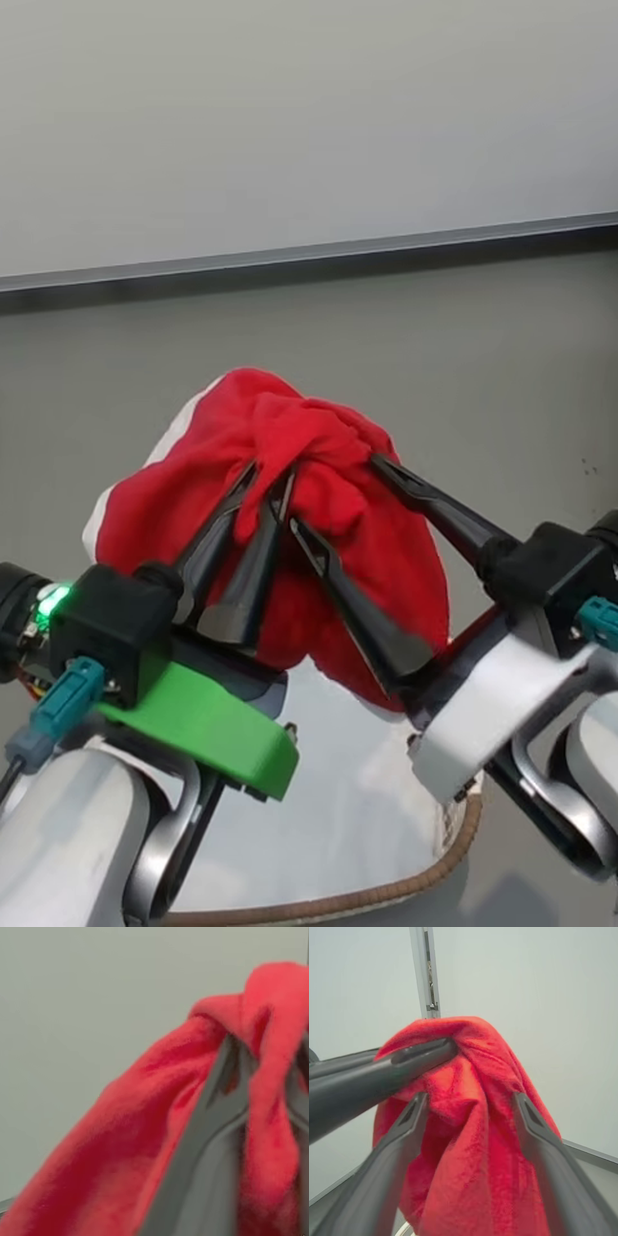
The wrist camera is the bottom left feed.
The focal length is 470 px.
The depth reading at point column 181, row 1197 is 71 mm.
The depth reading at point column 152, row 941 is 642 mm.
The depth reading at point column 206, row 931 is 662 mm.
